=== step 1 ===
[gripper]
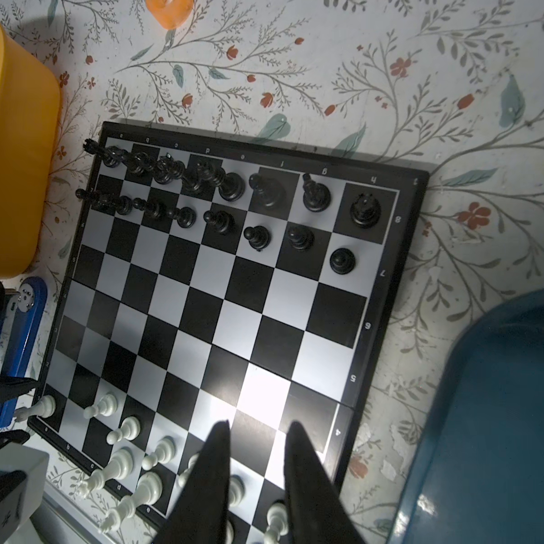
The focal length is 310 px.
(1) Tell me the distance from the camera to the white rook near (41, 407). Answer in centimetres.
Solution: about 27.4 centimeters
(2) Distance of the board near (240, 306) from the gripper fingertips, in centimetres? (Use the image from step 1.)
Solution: about 12.9 centimeters
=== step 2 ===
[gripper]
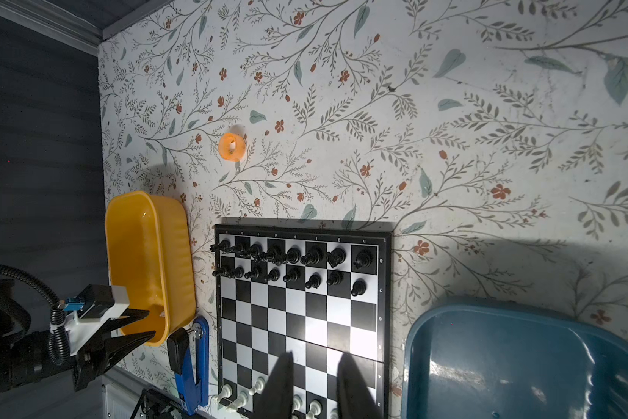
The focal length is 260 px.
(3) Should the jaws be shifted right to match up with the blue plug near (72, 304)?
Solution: no
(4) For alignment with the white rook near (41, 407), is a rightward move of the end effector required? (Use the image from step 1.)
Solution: no
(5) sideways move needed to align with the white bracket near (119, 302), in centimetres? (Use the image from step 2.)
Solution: 26.1 centimeters left
